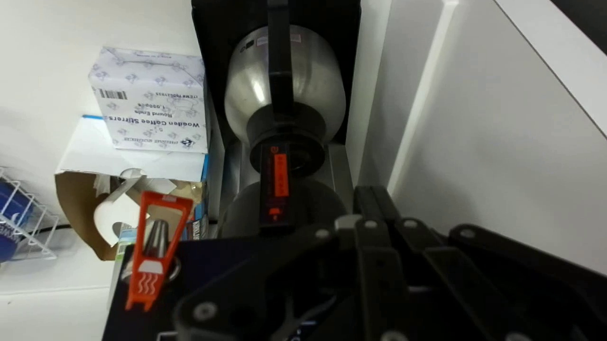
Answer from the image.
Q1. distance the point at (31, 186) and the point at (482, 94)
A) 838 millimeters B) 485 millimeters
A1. A

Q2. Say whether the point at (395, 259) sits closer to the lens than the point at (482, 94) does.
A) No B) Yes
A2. B

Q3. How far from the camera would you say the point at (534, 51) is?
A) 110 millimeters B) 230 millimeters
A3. B

